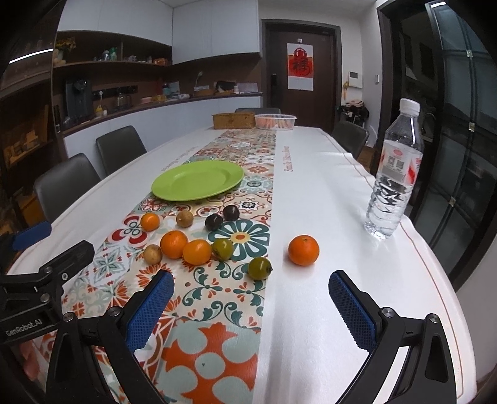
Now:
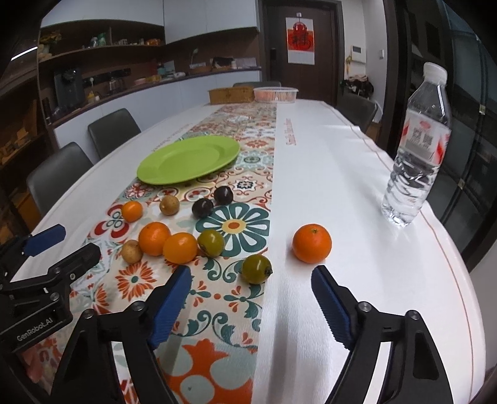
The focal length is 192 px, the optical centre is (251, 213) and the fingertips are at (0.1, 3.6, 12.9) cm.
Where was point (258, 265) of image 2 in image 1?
[261, 265]
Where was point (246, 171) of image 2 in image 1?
[249, 193]
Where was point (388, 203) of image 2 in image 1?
[370, 220]
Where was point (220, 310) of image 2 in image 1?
[230, 300]
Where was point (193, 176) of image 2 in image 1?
[204, 196]
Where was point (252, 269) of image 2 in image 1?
[256, 268]
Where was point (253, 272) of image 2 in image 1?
[257, 269]
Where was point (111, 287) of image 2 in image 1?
[131, 283]
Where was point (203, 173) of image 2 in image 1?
[212, 193]
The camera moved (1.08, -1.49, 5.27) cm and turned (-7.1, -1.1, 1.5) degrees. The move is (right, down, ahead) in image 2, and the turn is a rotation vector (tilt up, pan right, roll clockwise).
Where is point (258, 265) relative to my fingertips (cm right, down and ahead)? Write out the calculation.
Same point in image 1: (261, 265)
Lens distortion: small
Without the rotation = (261, 265) rotated by (7.1, 1.1, -1.5) degrees = (265, 240)
Shift in y = 240 - 265 = -25 px
Pixels from centre = 240 - 213 = 27 px
Depth = (focal length · move down - pixels from centre · move ahead) / shift = (192 · (-1.49) - 27 · 5.27) / (-25) = (-286.08 - 142.29) / (-25) = -428.37 / (-25) = 17.1 cm
Right of the camera = (x - centre x) · depth / focal length = (258 - 251) · 17.1 / 192 = 0.6 cm
Down from the camera = (y - centre y) · depth / focal length = (265 - 213) · 17.1 / 192 = 4.6 cm
From the fingertips = (right, down, depth) - fingertips = (0.6, 4.6, 17.1) - (0.1, 3.6, 12.9) = (0.5, 1.0, 4.2) cm
Is that point where the fingertips would close? no
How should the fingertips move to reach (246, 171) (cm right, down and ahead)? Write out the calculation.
Same point in image 1: (249, 193)
Lens distortion: small
Without the rotation = (249, 193) rotated by (7.1, 1.1, -1.5) degrees = (252, 169)
Shift in x = 252 - 246 = 6 px, too small to triangulate
Depth ≈ 33.4 cm
Right of the camera ≈ -0.8 cm
Down from the camera ≈ -7.5 cm
From the fingertips = (right, down, depth) - fingertips = (-0.8, -7.5, 33.4) - (0.1, 3.6, 12.9) = (-0.9, -11.1, 20.5) cm
Is that point where the fingertips would close? no
